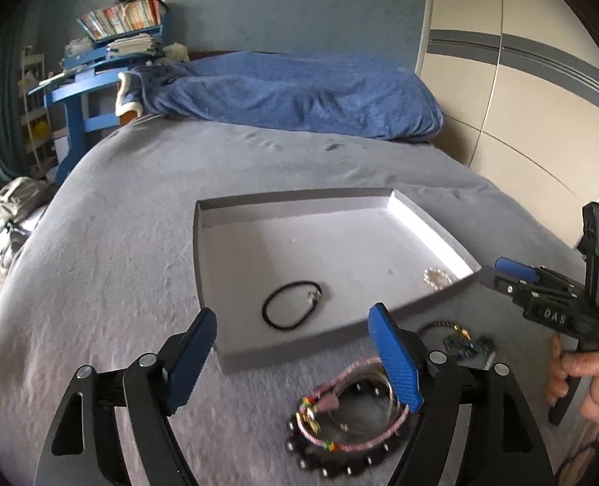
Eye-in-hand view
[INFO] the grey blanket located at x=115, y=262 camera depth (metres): 0.207
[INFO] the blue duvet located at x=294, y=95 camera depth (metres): 0.814
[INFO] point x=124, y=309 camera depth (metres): 0.171
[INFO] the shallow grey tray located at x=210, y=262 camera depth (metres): 0.233
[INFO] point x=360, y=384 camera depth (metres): 0.149
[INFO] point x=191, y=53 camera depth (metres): 1.114
